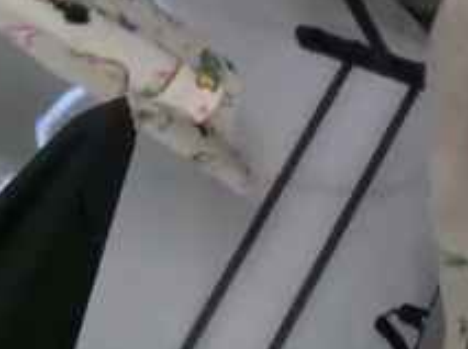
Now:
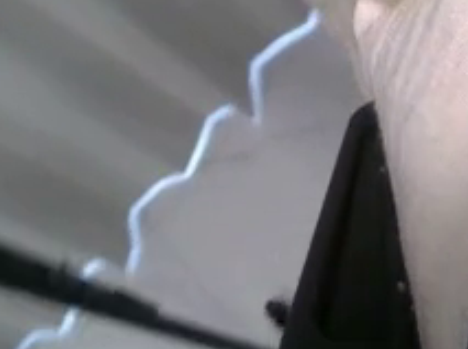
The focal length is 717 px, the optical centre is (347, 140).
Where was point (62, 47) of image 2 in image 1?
out of view
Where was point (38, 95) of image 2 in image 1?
out of view
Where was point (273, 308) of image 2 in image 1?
out of view
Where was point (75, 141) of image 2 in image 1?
out of view
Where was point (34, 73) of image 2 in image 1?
out of view
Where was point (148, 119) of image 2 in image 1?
out of view
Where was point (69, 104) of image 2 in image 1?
out of view
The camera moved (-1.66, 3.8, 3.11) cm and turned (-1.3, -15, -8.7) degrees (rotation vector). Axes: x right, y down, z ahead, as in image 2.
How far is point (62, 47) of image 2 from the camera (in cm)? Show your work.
Same point in image 1: out of view, so can't triangulate
Depth ≈ 124.4 cm
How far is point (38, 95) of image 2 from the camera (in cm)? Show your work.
Same point in image 1: out of view, so can't triangulate
Depth ≈ 125.8 cm
